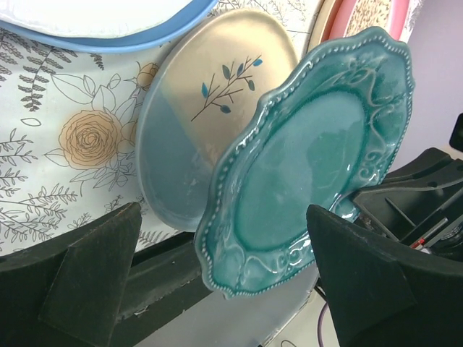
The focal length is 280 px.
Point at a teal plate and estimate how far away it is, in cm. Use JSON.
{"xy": [320, 140], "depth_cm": 19.7}
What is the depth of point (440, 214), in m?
0.269
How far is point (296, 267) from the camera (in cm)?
25.4
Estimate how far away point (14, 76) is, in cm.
14.0
